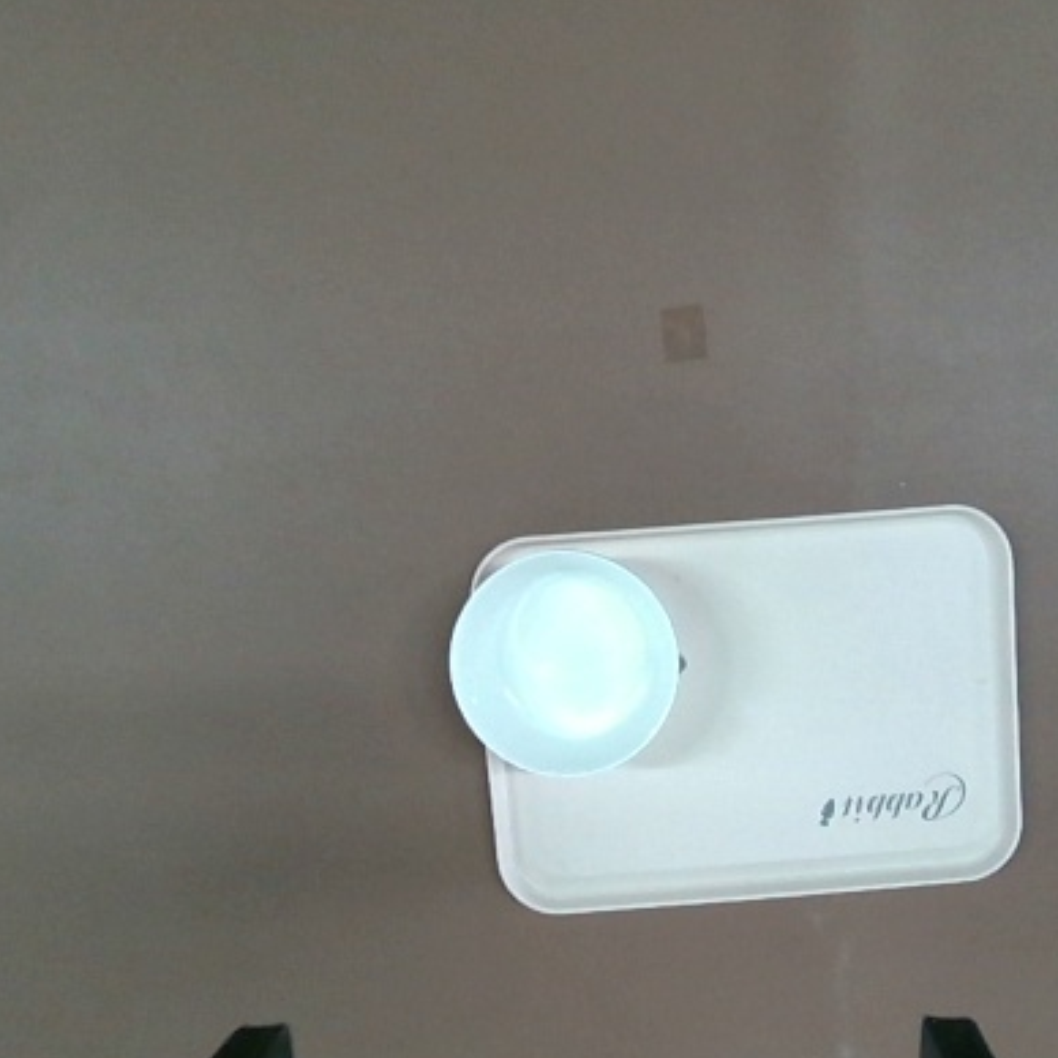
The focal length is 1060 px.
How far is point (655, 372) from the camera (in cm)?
58.9
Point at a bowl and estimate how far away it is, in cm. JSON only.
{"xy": [565, 642], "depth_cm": 58.8}
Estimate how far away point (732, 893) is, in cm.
62.4
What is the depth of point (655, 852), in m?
0.62
